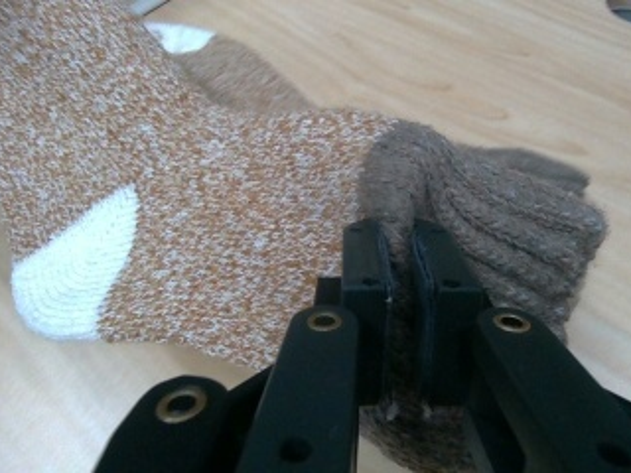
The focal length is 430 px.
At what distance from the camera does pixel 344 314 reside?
74 millimetres

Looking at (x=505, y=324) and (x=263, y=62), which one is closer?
(x=505, y=324)

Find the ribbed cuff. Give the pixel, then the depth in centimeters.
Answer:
(505, 207), 11.9 centimeters

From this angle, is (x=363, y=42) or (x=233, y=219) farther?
(x=363, y=42)

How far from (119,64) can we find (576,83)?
26.7 cm

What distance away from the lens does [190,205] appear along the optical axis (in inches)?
6.04

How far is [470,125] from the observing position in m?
0.256

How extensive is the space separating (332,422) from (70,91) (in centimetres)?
17.6

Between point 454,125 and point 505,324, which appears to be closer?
point 505,324

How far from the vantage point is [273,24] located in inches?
12.86

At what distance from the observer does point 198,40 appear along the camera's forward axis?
307mm

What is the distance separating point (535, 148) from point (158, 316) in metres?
0.219

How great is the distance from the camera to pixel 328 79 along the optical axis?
0.948 ft

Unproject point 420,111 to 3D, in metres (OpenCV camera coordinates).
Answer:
(0.067, -0.079, 0.266)

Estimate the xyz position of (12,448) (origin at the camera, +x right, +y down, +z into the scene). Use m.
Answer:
(-0.125, 0.088, 0.187)

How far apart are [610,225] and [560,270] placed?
5.22 inches

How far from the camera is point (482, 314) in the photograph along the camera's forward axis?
0.237 feet

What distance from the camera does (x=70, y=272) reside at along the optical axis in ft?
0.495
